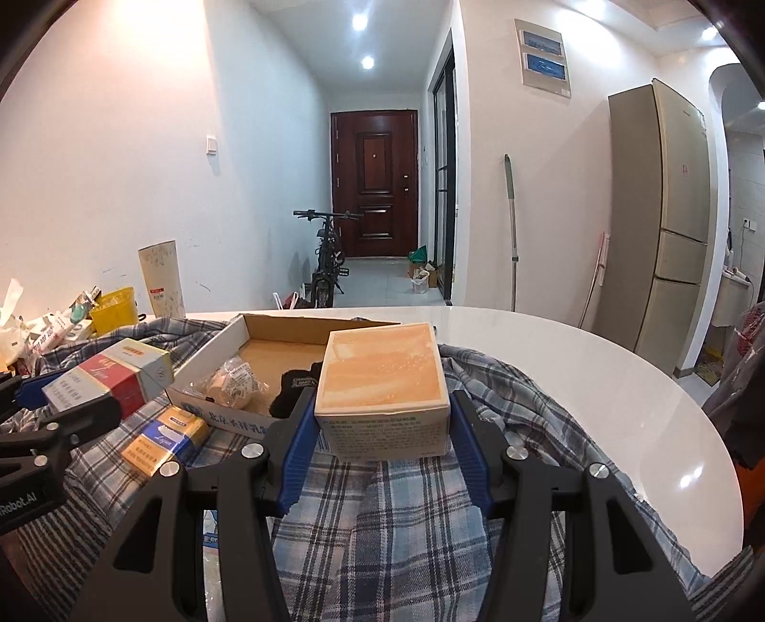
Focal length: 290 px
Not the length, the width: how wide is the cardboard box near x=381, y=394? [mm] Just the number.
49

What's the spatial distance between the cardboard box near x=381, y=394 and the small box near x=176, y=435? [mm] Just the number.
229

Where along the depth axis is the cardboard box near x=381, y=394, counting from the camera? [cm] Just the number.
10.7

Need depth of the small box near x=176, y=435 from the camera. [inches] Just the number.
8.2

